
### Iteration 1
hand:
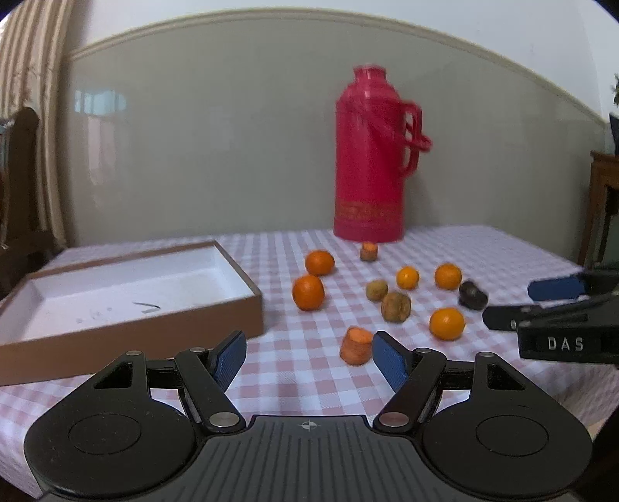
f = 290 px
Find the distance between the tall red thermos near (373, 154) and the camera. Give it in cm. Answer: 50.6 centimetres

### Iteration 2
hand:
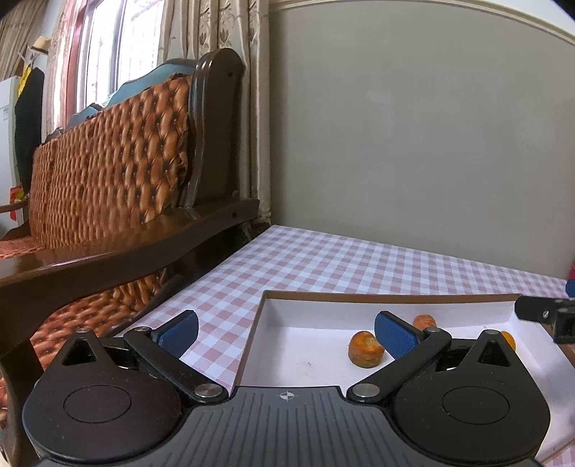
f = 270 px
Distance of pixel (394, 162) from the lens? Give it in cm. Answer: 48.6 centimetres

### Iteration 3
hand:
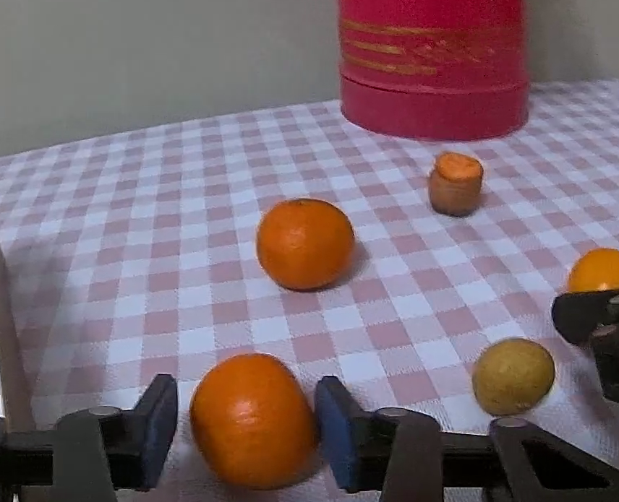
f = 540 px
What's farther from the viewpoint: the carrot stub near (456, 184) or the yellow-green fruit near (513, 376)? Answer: the carrot stub
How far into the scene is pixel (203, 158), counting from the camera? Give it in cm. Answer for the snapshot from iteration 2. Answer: 46.4 centimetres
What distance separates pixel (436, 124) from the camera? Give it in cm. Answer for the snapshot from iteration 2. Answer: 41.9 centimetres

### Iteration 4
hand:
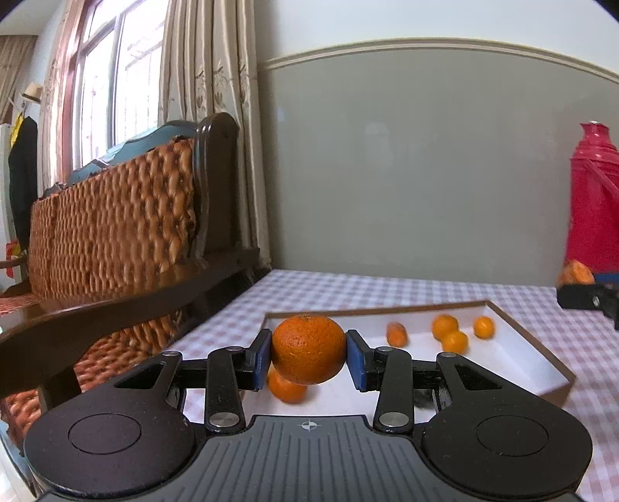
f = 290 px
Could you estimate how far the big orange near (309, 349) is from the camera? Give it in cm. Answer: 12.6 centimetres
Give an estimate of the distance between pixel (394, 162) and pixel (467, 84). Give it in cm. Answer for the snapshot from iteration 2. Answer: 23.3 centimetres
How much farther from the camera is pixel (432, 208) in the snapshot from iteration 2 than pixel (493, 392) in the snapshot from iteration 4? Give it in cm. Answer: 41.6 centimetres
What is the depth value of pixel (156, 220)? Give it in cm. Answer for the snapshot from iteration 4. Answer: 60.7 centimetres
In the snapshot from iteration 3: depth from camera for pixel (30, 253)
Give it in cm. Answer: 27.7 centimetres
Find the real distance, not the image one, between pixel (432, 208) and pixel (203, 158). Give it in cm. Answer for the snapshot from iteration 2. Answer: 45.5 centimetres
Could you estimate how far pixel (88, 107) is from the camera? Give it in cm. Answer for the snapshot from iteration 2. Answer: 70.0 centimetres
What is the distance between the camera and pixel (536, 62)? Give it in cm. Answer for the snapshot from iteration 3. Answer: 50.1 centimetres
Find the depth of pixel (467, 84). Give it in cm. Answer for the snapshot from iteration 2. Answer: 35.7 centimetres
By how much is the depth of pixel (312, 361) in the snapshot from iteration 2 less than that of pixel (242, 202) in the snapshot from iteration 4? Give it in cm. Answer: 45.2 centimetres
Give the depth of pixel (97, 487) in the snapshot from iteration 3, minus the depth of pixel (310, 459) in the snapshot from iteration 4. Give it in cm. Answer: 2.2 centimetres
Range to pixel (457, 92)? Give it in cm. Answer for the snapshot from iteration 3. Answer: 34.9 centimetres
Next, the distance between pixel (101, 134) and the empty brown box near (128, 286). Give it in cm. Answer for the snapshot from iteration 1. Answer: 46.3 centimetres
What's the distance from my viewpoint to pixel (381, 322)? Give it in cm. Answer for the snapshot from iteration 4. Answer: 37.9 centimetres
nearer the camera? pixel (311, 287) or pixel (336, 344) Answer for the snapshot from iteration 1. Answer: pixel (336, 344)
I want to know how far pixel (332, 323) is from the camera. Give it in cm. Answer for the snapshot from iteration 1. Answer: 29.9 centimetres
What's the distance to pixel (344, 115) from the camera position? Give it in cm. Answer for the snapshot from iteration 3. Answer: 41.6 centimetres
